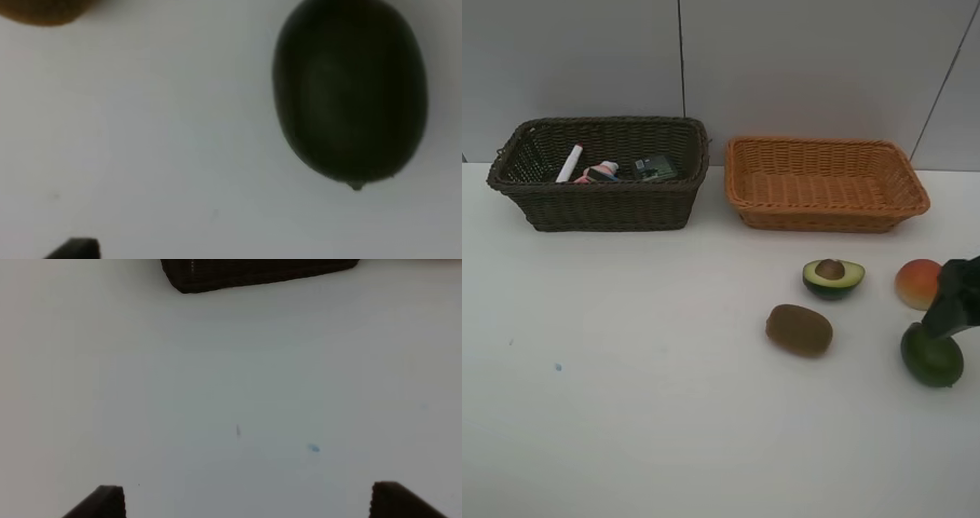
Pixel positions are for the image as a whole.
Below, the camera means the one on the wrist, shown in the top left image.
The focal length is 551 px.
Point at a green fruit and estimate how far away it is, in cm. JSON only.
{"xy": [350, 78], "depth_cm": 19.8}
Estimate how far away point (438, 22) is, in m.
0.245
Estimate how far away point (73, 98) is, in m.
0.270
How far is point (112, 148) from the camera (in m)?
0.272
